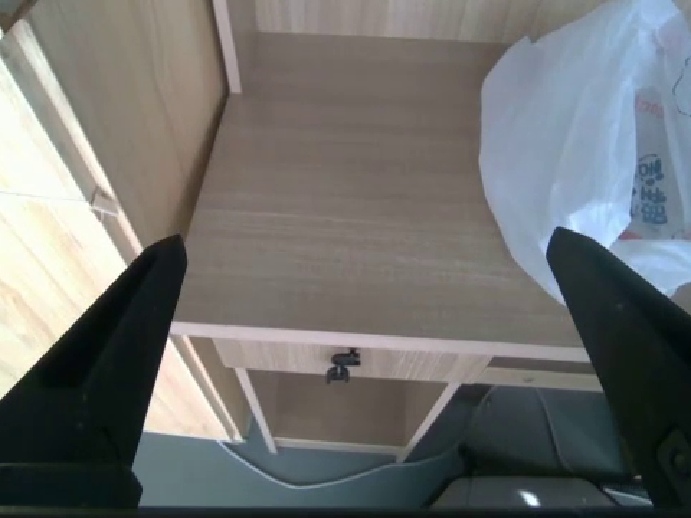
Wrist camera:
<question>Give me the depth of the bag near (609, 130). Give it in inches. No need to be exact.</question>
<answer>15 in</answer>
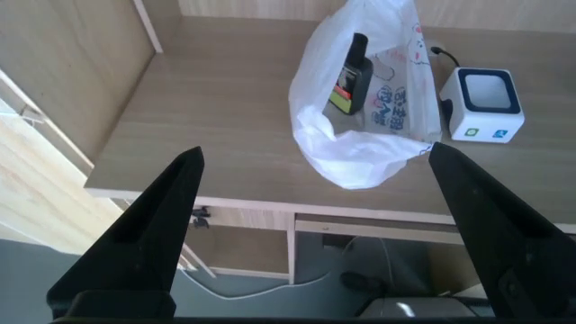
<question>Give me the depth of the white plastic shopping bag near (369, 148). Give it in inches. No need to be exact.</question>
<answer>16 in</answer>
